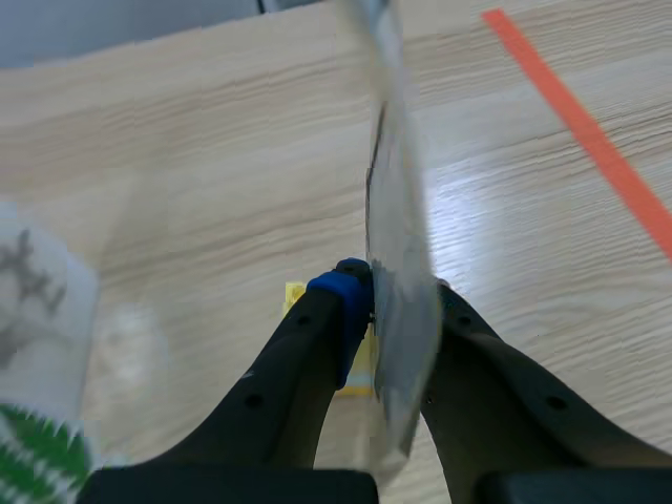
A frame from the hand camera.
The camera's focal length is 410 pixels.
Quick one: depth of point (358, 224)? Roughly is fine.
about 25 cm
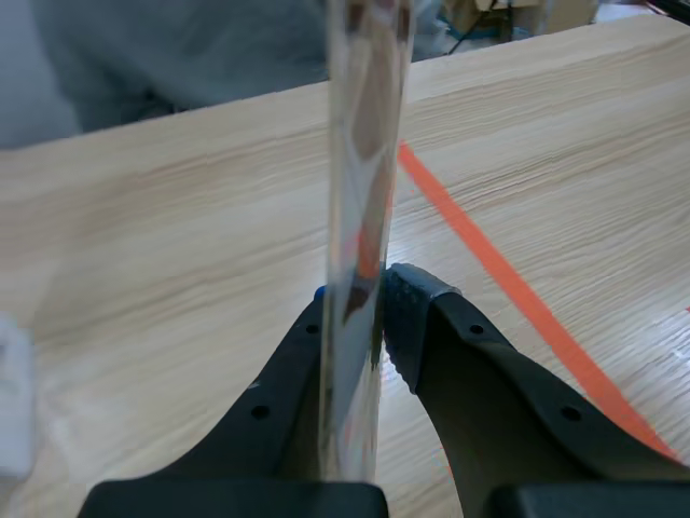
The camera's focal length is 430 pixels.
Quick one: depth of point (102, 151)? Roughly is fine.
about 39 cm
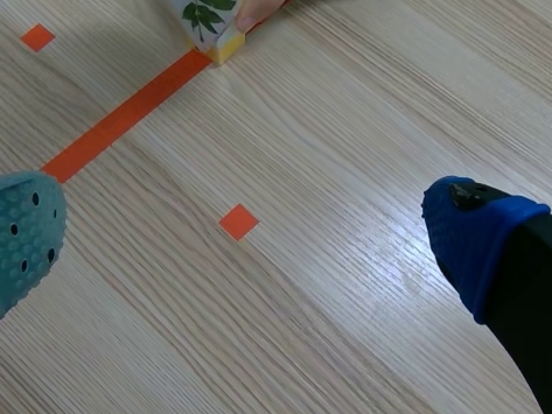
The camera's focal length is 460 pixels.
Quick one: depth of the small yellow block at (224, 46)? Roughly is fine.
about 34 cm
